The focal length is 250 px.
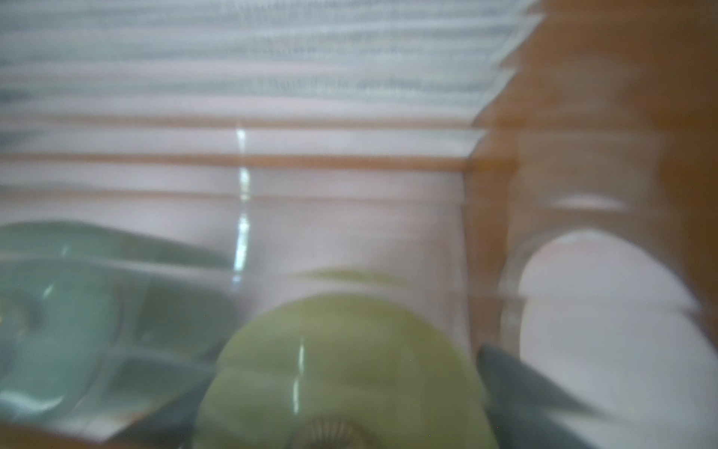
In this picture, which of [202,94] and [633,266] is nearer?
[633,266]

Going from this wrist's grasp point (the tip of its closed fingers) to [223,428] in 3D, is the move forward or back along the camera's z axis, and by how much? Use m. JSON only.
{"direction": "back", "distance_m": 0.031}

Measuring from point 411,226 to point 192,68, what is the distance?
283 millimetres

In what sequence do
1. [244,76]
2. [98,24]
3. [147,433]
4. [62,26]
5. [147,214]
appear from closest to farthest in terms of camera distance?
[147,433]
[147,214]
[244,76]
[98,24]
[62,26]

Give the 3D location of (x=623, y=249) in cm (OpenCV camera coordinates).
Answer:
(18.0, 1.9, 16.9)

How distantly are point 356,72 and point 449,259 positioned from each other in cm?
18.1

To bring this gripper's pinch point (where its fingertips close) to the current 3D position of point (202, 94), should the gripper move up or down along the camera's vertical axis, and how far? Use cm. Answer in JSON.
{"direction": "up", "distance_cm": 16.8}

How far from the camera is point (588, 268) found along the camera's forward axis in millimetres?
168

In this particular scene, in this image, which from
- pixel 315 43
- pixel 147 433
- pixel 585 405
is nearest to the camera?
pixel 147 433

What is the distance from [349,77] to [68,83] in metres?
0.329

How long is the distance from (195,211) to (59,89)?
25.7cm

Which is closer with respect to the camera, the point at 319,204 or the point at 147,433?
the point at 147,433

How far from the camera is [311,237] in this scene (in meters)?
0.192

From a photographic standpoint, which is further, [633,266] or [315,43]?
[315,43]

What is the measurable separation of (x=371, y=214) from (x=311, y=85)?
5.54 inches

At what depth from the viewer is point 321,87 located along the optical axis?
9.52 inches

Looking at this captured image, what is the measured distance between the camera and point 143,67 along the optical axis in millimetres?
282

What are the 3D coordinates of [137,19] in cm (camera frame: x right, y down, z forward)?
(-24.4, -20.8, 28.1)

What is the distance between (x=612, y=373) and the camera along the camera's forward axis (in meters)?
0.148

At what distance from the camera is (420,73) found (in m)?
0.225

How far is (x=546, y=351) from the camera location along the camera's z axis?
0.156 metres

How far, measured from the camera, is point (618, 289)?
0.530 ft

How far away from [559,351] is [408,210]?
124 mm

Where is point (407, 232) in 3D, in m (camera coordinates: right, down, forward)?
(0.038, 0.009, 0.185)

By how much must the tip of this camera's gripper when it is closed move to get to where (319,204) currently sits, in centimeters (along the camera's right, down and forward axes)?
(-2.8, -6.1, 10.3)

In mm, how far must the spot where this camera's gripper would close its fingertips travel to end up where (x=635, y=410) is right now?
172

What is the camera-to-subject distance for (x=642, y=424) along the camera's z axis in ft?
0.457
